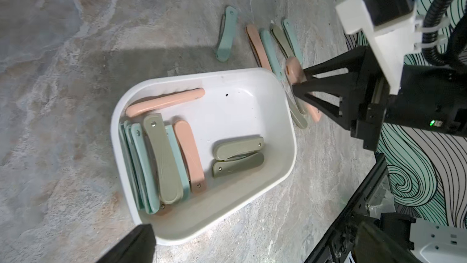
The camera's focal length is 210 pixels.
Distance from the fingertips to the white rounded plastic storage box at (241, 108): 10.6 inches.
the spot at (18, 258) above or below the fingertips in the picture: Below.
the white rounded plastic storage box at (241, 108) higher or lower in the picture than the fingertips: Higher.
